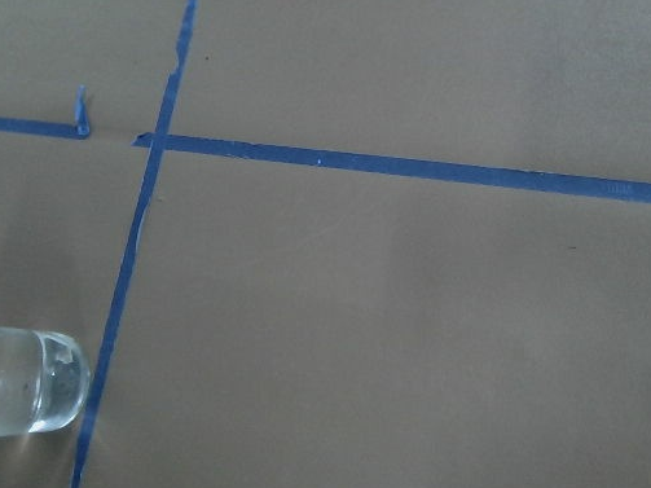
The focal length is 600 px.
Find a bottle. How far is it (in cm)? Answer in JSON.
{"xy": [35, 369], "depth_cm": 33.3}
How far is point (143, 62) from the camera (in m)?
0.398
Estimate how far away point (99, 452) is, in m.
0.357
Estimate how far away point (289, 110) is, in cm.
36.3
